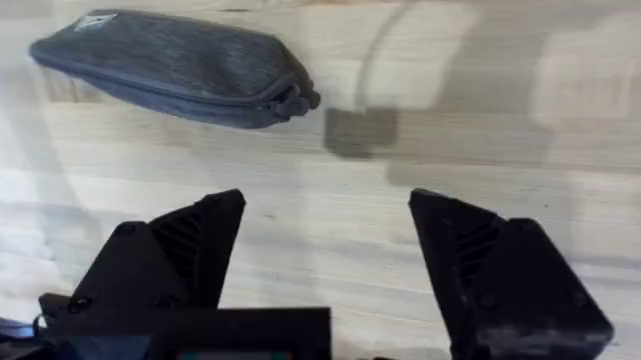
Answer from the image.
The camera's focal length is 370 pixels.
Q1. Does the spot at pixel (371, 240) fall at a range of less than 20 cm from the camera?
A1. no

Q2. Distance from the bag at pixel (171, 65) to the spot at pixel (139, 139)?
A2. about 16.3 cm

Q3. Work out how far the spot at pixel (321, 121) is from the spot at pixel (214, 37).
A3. about 11.9 cm

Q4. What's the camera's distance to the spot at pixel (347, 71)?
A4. about 33.0 cm

